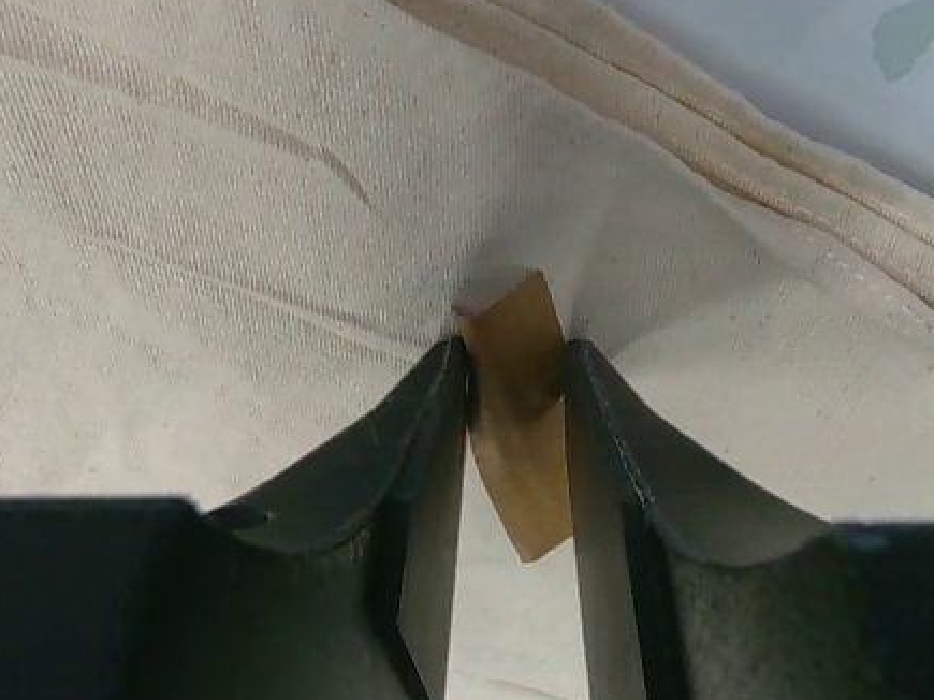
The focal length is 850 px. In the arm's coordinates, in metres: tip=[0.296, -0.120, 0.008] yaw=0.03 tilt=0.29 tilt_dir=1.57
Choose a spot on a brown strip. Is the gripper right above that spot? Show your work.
Brown strip: pixel (516, 342)
Where the gripper would land: (513, 362)
Error right in the picture ~ 0.000 m
Error up in the picture ~ 0.009 m
Picture right, in the arm's axes = (cos(yaw), sin(yaw)) = (cos(0.03), sin(0.03)) = (1.000, 0.030)
Picture up, in the arm's axes = (-sin(yaw), cos(yaw)) = (-0.030, 1.000)
Move = error right * picture right + error up * picture up = 0.000 * (1.000, 0.030) + 0.009 * (-0.030, 1.000) = (0.000, 0.009) m
New position = tip + move = (0.296, -0.120) + (0.000, 0.009) = (0.296, -0.111) m
Distance to move = sqrt(0.000**2 + 0.009**2) = 0.009 m
Lined up (within 0.02 m)? 0.009 < 0.02, so yes
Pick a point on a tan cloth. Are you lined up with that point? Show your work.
Tan cloth: pixel (187, 117)
Where the gripper would land: (513, 362)
Error right in the picture ~ -0.046 m
Error up in the picture ~ 0.048 m
Picture right, in the arm's axes = (cos(yaw), sin(yaw)) = (cos(0.03), sin(0.03)) = (1.000, 0.030)
Picture up, in the arm's axes = (-sin(yaw), cos(yaw)) = (-0.030, 1.000)
Move = error right * picture right + error up * picture up = -0.046 * (1.000, 0.030) + 0.048 * (-0.030, 1.000) = (-0.047, 0.047) m
New position = tip + move = (0.296, -0.120) + (-0.047, 0.047) = (0.249, -0.073) m
Distance to move = sqrt((-0.047)**2 + 0.047**2) = 0.066 m
Lined up (within 0.02 m)? 0.066 >= 0.02, so no
